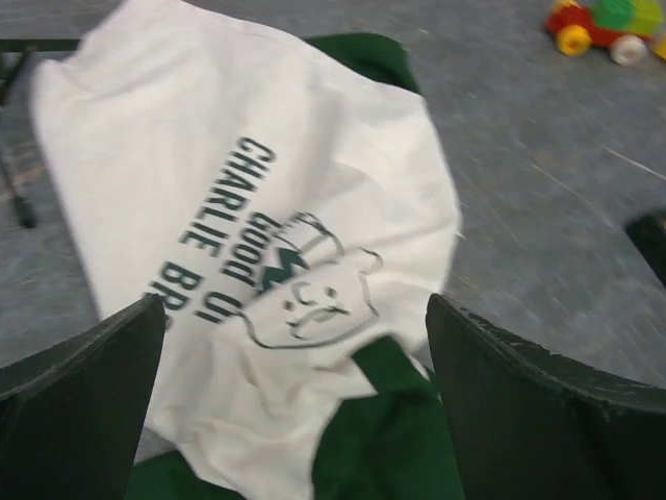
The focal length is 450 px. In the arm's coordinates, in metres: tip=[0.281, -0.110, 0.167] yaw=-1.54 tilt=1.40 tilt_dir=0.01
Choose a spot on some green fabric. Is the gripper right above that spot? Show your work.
Green fabric: pixel (384, 453)
Spot straight below the gripper: (275, 375)
Gap right in the picture: about 0.064 m
Gap up in the picture: about -0.033 m
Picture right, in the arm's axes = (cos(yaw), sin(yaw)) = (cos(-1.54), sin(-1.54)) = (0.031, -1.000)
Picture up, in the arm's axes = (-sin(yaw), cos(yaw)) = (1.000, 0.031)
Move = gap right * picture right + gap up * picture up = 0.064 * (0.031, -1.000) + (-0.033) * (1.000, 0.031) = (-0.031, -0.065) m
Goal = tip + move = (0.281, -0.110) + (-0.031, -0.065) = (0.250, -0.175) m
Length of the move = sqrt((-0.031)^2 + (-0.065)^2) = 0.072 m
Lined up (within 0.02 m)? 0.072 >= 0.02, so no
